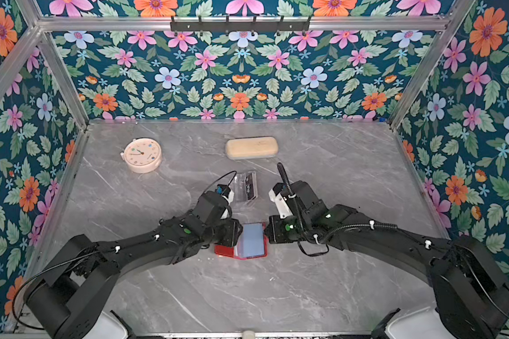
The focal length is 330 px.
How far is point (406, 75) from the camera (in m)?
1.105
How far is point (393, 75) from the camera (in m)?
1.115
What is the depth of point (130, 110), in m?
1.239
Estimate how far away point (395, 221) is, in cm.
97.2
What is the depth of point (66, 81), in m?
1.103
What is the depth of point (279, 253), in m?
0.915
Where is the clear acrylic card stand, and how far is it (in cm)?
(245, 184), 99.8 cm
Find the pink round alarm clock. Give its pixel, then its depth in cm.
(142, 155), 110.5 cm
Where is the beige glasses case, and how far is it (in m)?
(246, 147), 1.106 m
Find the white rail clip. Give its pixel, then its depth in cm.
(248, 336), 74.4 cm
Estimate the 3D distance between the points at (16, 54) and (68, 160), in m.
0.441
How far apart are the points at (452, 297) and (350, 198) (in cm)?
60.5
